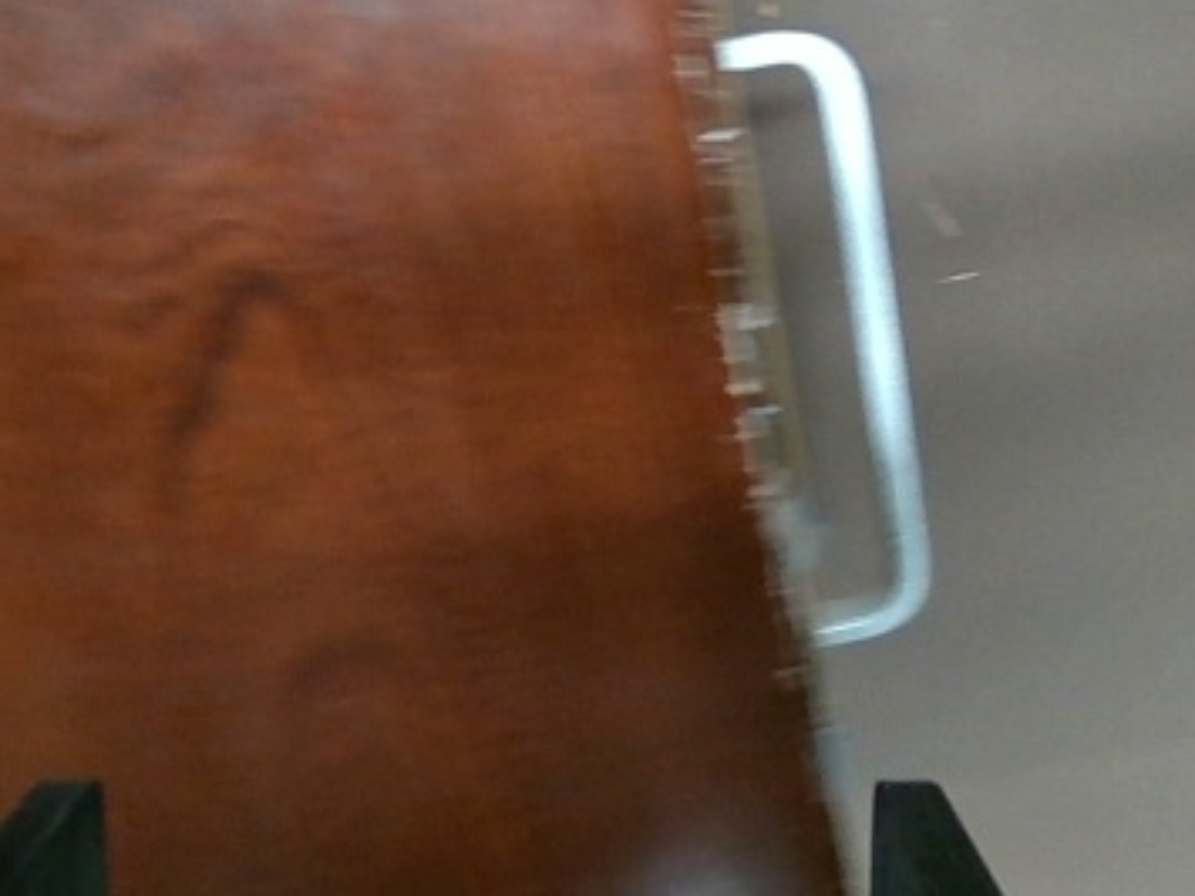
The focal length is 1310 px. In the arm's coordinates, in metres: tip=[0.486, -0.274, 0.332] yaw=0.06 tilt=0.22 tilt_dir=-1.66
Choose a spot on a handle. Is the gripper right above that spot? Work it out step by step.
Handle: pixel (836, 82)
Where the gripper would land: (543, 429)
Error right in the image ~ 0.087 m
Error up in the image ~ 0.054 m
Image right, in the arm's axes = (cos(yaw), sin(yaw)) = (cos(0.06), sin(0.06)) = (0.998, 0.060)
Image up, in the arm's axes = (-sin(yaw), cos(yaw)) = (-0.060, 0.998)
Move = error right * image right + error up * image up = 0.087 * (0.998, 0.060) + 0.054 * (-0.060, 0.998) = (0.084, 0.059) m
Goal = tip + move = (0.486, -0.274) + (0.084, 0.059) = (0.570, -0.215) m
Length of the move = sqrt(0.084**2 + 0.059**2) = 0.103 m
Lined up (within 0.02 m)? 0.103 >= 0.02, so no
